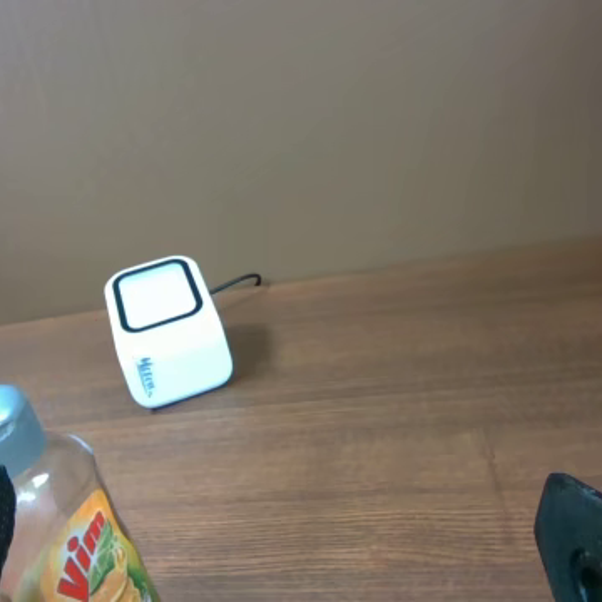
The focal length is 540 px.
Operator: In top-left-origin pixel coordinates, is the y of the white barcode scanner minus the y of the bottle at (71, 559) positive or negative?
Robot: negative
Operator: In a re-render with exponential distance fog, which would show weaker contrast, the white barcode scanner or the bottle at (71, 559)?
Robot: the white barcode scanner
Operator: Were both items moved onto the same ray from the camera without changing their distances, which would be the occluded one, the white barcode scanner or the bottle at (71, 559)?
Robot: the white barcode scanner
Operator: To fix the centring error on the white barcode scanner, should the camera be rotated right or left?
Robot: left
